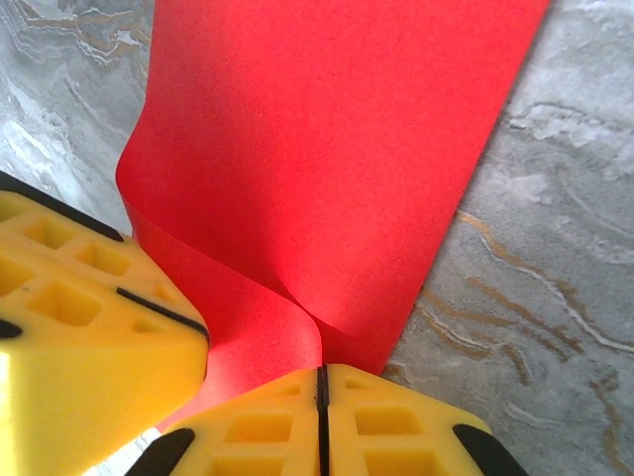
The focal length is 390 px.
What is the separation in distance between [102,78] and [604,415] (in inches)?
6.20

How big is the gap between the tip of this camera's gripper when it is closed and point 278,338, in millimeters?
17

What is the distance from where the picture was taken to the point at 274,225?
96 millimetres

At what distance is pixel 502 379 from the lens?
0.252ft

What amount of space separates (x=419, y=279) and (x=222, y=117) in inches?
2.48

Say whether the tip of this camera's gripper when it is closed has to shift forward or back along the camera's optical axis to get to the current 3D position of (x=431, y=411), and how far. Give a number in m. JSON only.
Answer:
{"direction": "back", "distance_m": 0.026}

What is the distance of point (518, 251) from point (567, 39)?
1.40 inches

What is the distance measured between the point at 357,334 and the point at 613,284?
0.05m

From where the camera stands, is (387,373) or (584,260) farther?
(387,373)

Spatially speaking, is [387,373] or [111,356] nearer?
[111,356]

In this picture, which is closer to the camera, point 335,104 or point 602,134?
point 602,134

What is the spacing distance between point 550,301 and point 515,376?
0.056ft

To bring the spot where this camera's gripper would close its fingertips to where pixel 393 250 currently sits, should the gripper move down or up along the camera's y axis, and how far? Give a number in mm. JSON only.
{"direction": "up", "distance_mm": 33}

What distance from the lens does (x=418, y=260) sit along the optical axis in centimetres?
8.0

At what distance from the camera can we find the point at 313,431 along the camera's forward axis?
6.3 centimetres

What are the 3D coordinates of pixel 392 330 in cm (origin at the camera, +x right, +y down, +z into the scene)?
(1.7, 2.1, 8.7)

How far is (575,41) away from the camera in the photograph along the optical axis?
0.197 feet

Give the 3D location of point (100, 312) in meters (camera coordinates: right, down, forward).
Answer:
(-0.041, 0.014, 0.072)

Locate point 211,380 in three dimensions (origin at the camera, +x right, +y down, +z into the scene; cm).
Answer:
(-3.2, 4.3, 11.6)

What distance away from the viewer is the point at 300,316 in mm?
97

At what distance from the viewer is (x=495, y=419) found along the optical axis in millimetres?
79

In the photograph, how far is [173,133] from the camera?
4.31 inches

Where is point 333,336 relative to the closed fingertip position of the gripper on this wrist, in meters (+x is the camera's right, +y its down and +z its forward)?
(0.003, -0.012, 0.000)

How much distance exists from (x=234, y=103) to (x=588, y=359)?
9.3 cm

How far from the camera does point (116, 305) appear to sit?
2.99 inches
